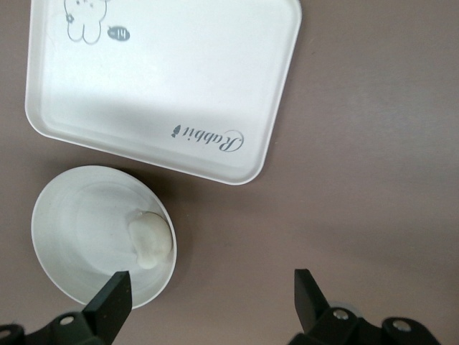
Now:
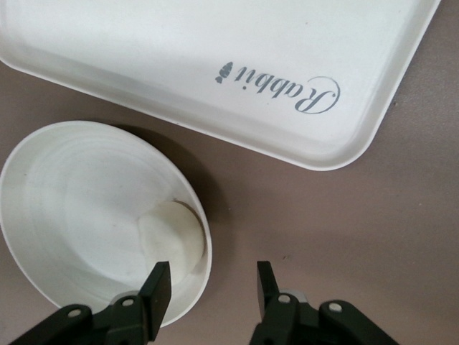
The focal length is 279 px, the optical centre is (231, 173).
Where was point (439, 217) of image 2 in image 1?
[313, 207]
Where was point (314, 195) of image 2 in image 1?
[238, 200]
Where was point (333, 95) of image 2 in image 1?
[240, 140]
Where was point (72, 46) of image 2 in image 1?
[83, 120]
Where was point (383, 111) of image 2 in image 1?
[266, 147]
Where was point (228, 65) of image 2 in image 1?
[178, 127]
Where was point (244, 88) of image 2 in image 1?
[188, 139]
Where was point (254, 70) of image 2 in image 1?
[193, 128]
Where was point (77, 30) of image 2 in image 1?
[85, 111]
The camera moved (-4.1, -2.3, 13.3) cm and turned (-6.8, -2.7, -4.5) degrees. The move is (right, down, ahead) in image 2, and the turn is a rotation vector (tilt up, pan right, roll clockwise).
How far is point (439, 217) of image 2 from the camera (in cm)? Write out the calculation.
Match in image 1: (313, 207)
Lens distortion: small
Without the rotation = (313, 207) rotated by (6.8, 2.7, 4.5) degrees = (325, 181)
Disparity in x = 325 - 439 = -114 px
Pixels from centre = 325 - 231 = 94 px
Depth = (focal length × move right - pixels from centre × move ahead) / disparity = (279 × (-4.1) - 94 × 13.3) / (-114) = (-1143.9 - 1250.2) / (-114) = -2394.1 / (-114) = 21.0 cm
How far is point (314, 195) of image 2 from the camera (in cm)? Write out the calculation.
Match in image 1: (238, 200)
Lens distortion: small
Without the rotation = (238, 200) rotated by (6.8, 2.7, 4.5) degrees = (250, 168)
Disparity in x = 250 - 314 = -64 px
Pixels from centre = 250 - 231 = 19 px
Depth = (focal length × move right - pixels from centre × move ahead) / disparity = (279 × (-4.1) - 19 × 13.3) / (-64) = (-1143.9 - 252.7) / (-64) = -1396.6 / (-64) = 21.8 cm
